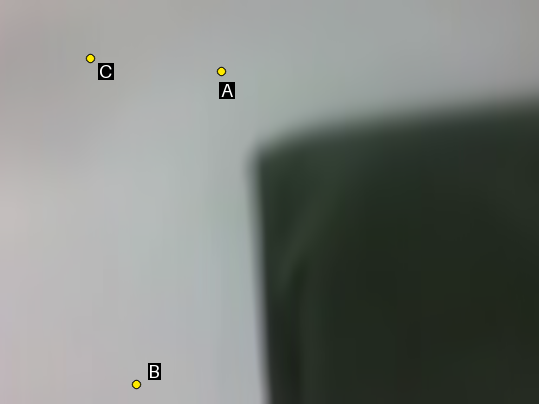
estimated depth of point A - 38.4 centimeters
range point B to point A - 16.8 centimeters
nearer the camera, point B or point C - point B
